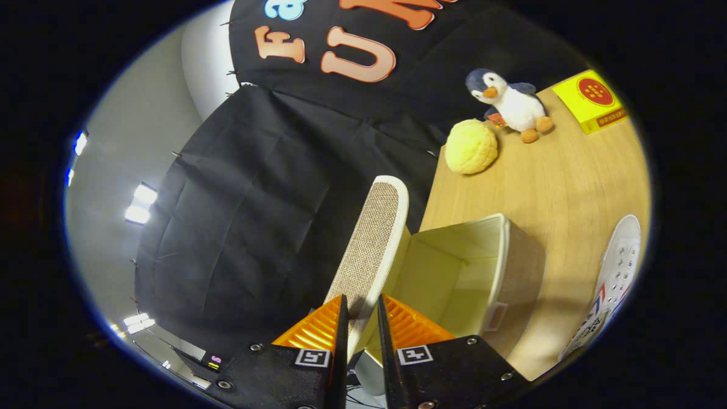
What's the range from the camera to the point at <511, 259>?
A) 8.6 cm B) 72.5 cm C) 35.6 cm D) 17.5 cm

D) 17.5 cm

Work out how far the round yellow plush ball at <471, 146> is from the camera's viewpoint.
A) 44.2 cm B) 207.1 cm C) 95.6 cm D) 20.4 cm

A) 44.2 cm

For this image, determine the depth of the point at <281, 324>.
A) 83.4 cm B) 162.9 cm

A) 83.4 cm

What's the z-distance of the storage box at <511, 273> from the camera?
A) 17.1 cm B) 7.1 cm C) 11.0 cm

A) 17.1 cm

What distance separates the point at <349, 72> from the camera?
A) 35.0 cm B) 72.3 cm

B) 72.3 cm

the point at <433, 224> further than 51 cm from cam
A) No B) Yes

B) Yes

